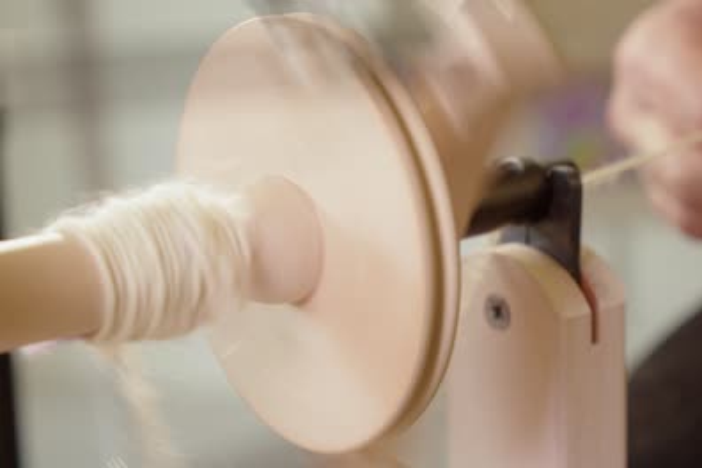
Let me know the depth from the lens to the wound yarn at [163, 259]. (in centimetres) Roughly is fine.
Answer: 48 cm.
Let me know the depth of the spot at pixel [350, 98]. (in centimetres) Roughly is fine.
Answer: 48 cm.
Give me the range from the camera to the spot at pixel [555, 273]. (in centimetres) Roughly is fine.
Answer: 55 cm.
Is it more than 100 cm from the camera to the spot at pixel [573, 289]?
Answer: No.
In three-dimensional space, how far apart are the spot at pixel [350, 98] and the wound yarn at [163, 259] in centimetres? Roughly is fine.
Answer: 7 cm.
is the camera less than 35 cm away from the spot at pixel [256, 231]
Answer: No.
